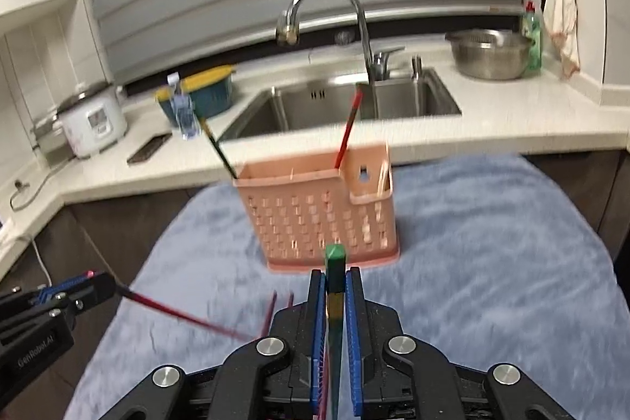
Prompt: What's the 3D distance the blue cloth near column 498, row 274 to the pink perforated utensil caddy near column 302, row 206? Report lengths in centimeters. Round it. Number only.
Response: 25

Prompt: Estimate the distance between the camera and the pink perforated utensil caddy near column 302, row 206. Report lengths in centimeters. Round it. Number only.
Response: 39

Prompt: Planning a pinch grasp on the pink perforated utensil caddy near column 302, row 206: how wide is it? Report lengths in centimeters. Round it. Number only.
Response: 18

Prompt: Tell me how far into the scene the blue cloth near column 498, row 274 sits, measured from the camera. Report lengths in centimeters. Round it. Number only.
Response: 37

